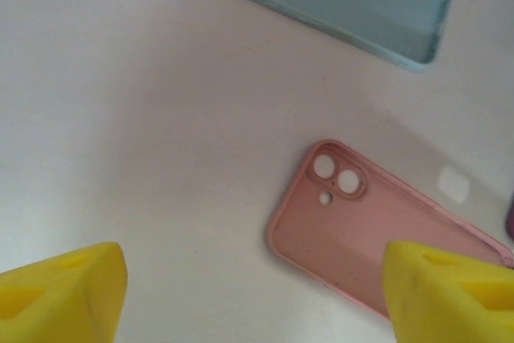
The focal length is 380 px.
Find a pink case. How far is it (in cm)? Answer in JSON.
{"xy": [362, 236], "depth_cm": 22.0}
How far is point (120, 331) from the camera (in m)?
0.191
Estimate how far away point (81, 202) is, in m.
0.200
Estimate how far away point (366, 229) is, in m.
0.221
